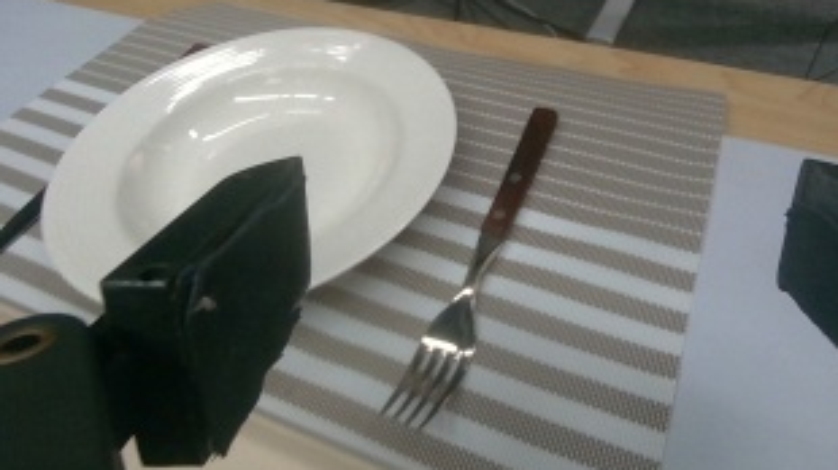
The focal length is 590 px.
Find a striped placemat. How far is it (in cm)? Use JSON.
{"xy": [555, 417], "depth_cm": 23.7}
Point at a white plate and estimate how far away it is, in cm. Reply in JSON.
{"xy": [325, 95], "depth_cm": 36.8}
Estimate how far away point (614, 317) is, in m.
0.27
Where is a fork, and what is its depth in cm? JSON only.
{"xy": [441, 363], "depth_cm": 25.5}
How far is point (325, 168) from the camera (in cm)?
33.6
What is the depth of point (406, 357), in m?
0.26
